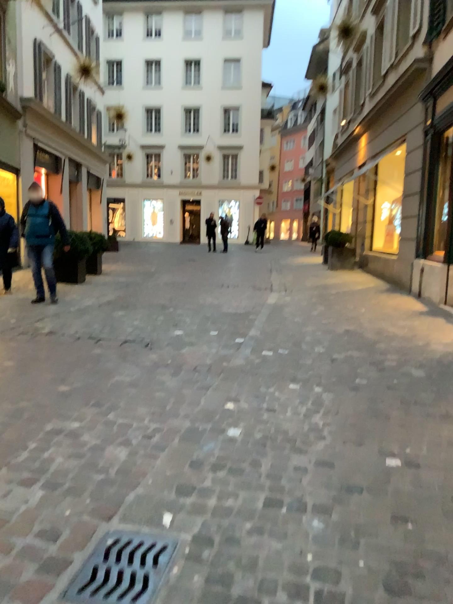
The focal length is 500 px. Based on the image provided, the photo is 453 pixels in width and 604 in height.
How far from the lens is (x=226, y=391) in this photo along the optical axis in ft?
12.6

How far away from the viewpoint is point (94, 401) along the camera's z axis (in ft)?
11.7

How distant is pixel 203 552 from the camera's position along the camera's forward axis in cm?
198

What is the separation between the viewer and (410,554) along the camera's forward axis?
6.45ft

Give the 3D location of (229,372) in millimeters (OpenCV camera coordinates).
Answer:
(29, 670, 4328)

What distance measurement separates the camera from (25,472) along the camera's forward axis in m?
2.56

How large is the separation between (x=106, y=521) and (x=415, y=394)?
2678mm

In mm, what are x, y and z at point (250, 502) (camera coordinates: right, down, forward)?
(115, 968, 2336)

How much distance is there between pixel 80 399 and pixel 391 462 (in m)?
2.16

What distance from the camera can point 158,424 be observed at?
3191 millimetres

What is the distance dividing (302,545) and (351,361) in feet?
9.51

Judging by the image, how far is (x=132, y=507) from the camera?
2.26 meters

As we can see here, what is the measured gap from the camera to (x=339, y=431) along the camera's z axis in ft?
10.4

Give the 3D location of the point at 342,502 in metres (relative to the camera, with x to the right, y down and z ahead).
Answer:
(0.55, 0.97, 2.34)

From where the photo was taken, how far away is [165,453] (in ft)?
9.21

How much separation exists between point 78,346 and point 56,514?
2.90 meters
